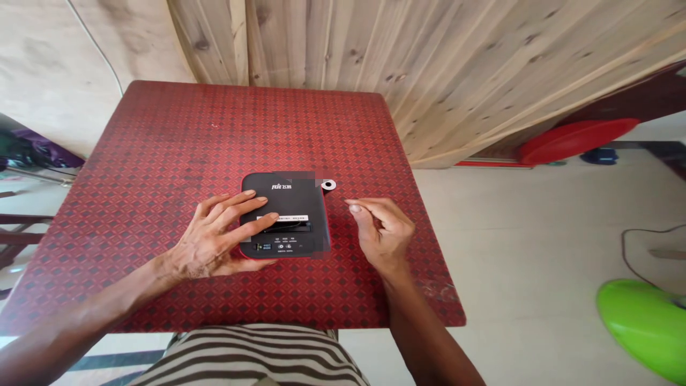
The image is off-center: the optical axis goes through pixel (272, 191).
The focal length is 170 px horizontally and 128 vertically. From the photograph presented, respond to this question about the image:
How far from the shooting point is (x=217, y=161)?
38.2 cm

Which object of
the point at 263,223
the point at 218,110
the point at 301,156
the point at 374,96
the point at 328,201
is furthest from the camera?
the point at 374,96

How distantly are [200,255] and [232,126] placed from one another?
384 mm

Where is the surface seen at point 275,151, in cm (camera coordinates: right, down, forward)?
(0.6, -12.3, 40.2)

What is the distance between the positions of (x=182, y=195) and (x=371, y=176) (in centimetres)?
41.4

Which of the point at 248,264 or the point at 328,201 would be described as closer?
the point at 248,264

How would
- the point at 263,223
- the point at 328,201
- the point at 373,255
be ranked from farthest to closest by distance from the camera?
the point at 328,201, the point at 373,255, the point at 263,223

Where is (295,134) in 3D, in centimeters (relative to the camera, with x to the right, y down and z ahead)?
(5.8, -18.7, 42.7)

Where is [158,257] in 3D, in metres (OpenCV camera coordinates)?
(-0.146, 0.113, 0.221)

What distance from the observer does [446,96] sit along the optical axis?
677mm

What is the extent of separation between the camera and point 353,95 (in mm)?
495

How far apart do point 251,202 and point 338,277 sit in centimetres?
24.1

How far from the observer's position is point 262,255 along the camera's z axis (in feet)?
0.71

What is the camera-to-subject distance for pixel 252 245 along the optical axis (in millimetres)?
219

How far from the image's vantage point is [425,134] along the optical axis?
899 mm

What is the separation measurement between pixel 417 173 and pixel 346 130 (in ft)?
4.36

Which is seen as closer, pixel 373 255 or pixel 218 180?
pixel 373 255

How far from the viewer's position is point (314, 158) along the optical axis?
40.0 centimetres

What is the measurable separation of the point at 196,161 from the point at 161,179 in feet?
0.28

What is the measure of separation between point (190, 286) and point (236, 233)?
187mm

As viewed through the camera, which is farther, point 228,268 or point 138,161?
point 138,161

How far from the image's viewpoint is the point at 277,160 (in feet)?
1.28

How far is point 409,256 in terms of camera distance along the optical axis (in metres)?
0.33
